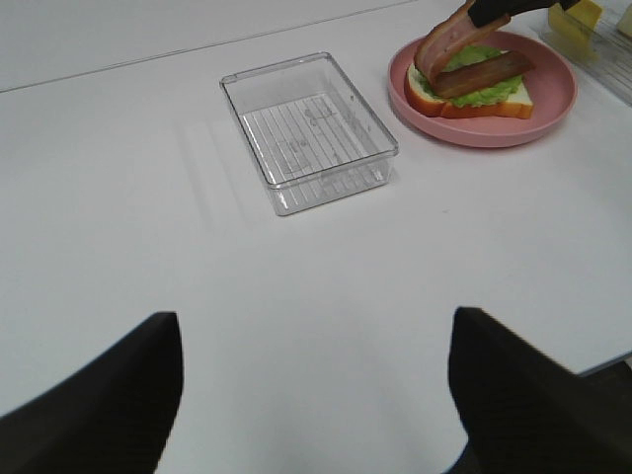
Operator: What is the depth separation between the spot at (456, 168) and the spot at (539, 19), the farther of the two? Report lengths in cm. Reply in plain English.
Robot: The camera's distance to the spot at (539, 19) is greater than its distance to the spot at (456, 168) by 19.2 centimeters.
Operator: What's the camera's distance to the spot at (405, 48)? Report lengths in cm. Reply in plain English.
Robot: The distance between the lens and the spot at (405, 48) is 60.9 centimeters.
Operator: Okay, the spot at (300, 425) versus the spot at (589, 54): which one's closer to the camera? Reply in plain English.
Robot: Between the spot at (300, 425) and the spot at (589, 54), the one more in the foreground is the spot at (300, 425).
Operator: Could you figure out which of the spot at (29, 306) and the spot at (96, 139) is farther away? Reply in plain English.
Robot: Given the spot at (29, 306) and the spot at (96, 139), the farther one from the lens is the spot at (96, 139).
Operator: what's the real distance the spot at (589, 54) to the spot at (29, 306)
Report lengths in cm. Reply in plain English.
Robot: The segment joining the spot at (589, 54) and the spot at (29, 306) has a length of 66.3 centimeters.
